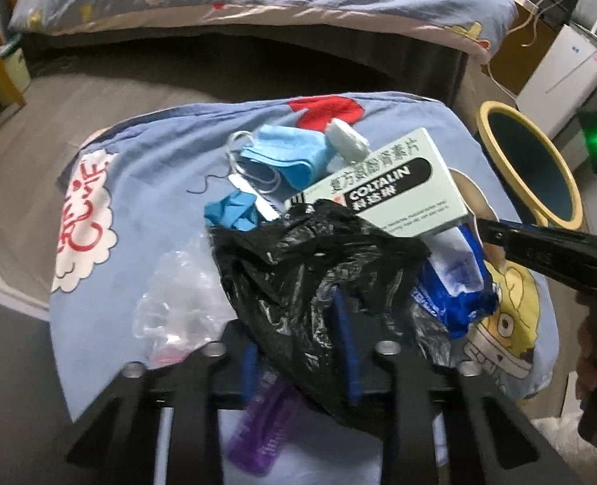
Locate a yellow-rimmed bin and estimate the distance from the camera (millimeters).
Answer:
[528,162], 392 millimeters

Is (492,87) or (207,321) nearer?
(207,321)

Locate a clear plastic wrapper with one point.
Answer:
[178,301]

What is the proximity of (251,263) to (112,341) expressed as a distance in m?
0.160

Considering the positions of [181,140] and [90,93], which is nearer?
[181,140]

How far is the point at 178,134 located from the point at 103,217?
0.360 ft

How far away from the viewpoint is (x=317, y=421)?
0.166m

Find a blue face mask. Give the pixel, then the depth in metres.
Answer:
(285, 155), 0.228 metres

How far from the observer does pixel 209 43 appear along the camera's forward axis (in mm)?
712

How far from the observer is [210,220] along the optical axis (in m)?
0.195

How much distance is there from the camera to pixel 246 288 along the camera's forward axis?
9.4 centimetres

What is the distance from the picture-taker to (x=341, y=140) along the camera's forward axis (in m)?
0.196

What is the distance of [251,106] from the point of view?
0.882 feet

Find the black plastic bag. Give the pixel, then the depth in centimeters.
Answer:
[323,274], 11.9 centimeters

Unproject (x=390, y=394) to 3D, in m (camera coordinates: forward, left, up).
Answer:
(0.063, -0.025, -0.042)

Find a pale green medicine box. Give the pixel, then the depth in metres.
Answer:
(394, 184), 0.168 metres

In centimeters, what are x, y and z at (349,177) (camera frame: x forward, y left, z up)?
(19.1, -3.6, 4.7)

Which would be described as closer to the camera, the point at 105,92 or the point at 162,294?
the point at 162,294

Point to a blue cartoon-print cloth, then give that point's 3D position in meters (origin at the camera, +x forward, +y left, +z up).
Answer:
(142, 203), at (0.216, 0.140, 0.034)

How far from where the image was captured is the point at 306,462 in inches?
5.95

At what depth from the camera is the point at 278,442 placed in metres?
0.139

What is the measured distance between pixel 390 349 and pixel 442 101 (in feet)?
2.093

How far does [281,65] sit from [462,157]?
0.637 m
